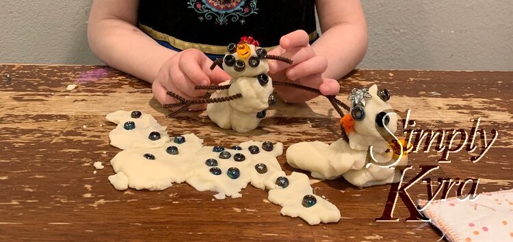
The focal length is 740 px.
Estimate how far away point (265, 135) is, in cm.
59.9
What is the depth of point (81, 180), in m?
0.525
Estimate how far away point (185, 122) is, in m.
0.620
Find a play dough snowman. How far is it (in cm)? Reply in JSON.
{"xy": [358, 145], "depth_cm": 52.5}
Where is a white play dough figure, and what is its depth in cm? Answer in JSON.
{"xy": [216, 170], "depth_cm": 53.3}
